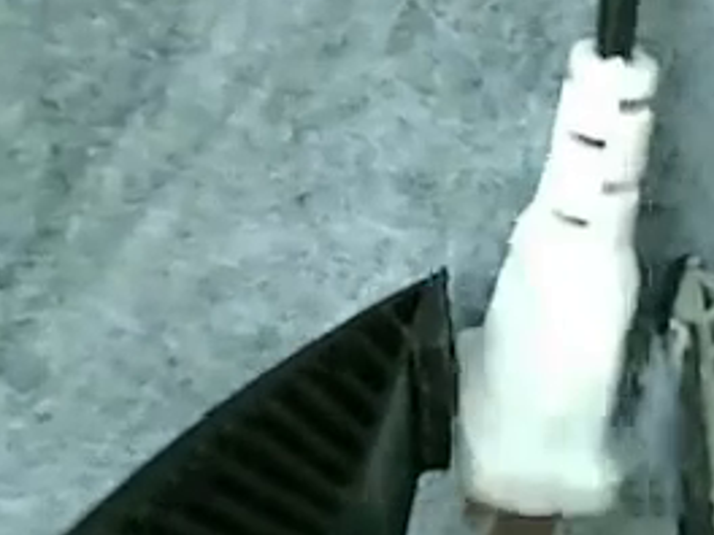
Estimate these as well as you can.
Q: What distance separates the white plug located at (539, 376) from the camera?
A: 11.3cm
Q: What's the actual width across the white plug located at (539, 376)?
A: 1.3cm
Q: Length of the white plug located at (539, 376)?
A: 4.5cm
